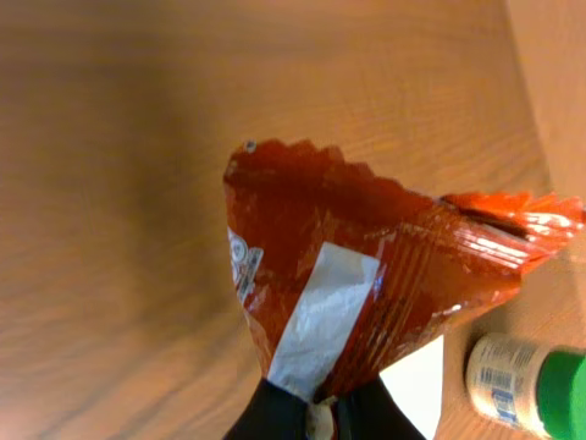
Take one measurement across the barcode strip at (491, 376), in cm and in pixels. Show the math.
Actual size ≈ 2.5 cm
Endpoints: (480, 374), (512, 382)
Apparent size = sqrt((512 - 480)^2 + (382 - 374)^2) = 33 px
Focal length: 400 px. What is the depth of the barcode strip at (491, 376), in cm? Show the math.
Distance = focal length * actual size / apparent size = 400 * 2.5 / 33 = 30.3 cm
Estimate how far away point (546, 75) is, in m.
0.414
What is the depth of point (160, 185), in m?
0.219
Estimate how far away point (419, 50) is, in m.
0.345
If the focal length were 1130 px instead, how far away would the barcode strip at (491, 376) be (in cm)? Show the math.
Distance = focal length * actual size / apparent size = 1130 * 2.5 / 33 = 85.6 cm
